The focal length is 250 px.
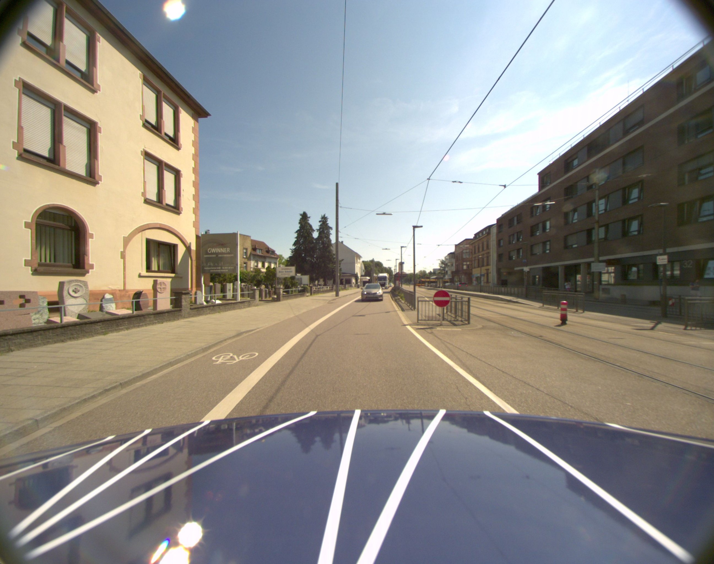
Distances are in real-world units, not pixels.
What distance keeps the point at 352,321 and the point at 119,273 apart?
31.2ft

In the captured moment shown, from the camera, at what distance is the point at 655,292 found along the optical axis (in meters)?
19.1

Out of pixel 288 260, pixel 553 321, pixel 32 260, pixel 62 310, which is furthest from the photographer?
pixel 288 260

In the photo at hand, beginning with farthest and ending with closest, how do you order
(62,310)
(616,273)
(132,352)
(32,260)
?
(616,273), (32,260), (62,310), (132,352)

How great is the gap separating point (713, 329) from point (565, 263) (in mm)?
26574

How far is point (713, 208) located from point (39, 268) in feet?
114

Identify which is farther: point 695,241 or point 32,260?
point 695,241

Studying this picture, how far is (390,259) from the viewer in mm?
77116

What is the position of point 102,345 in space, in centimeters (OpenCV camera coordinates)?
(-638, 152, 624)

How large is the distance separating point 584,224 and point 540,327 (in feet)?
88.9

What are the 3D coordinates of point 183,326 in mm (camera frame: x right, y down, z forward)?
(-6281, 1487, 9011)

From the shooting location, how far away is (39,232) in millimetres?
8106

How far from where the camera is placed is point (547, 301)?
1837cm

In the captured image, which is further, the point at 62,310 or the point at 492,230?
the point at 492,230

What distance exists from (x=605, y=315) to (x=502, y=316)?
4.62 metres

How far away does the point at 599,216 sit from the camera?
21806 millimetres

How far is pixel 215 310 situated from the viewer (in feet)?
36.5

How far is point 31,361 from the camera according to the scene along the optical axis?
4.97 metres

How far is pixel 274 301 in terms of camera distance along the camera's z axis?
58.5ft

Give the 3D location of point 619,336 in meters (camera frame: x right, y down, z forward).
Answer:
(7.96, 1.57, 7.64)

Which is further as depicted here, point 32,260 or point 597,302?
point 597,302

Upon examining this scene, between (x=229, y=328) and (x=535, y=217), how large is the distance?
43.6m

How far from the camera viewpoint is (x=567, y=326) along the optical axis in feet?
30.0
